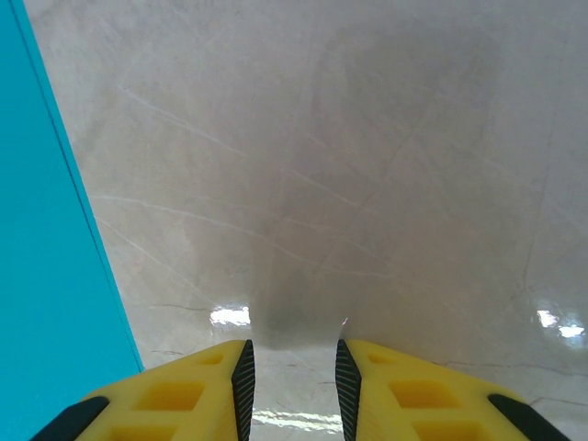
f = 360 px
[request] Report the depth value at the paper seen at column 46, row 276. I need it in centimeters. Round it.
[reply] I'd estimate 11 centimetres.
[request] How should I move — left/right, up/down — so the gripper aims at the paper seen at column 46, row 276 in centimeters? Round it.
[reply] Approximately 8 centimetres left and 1 centimetre up.
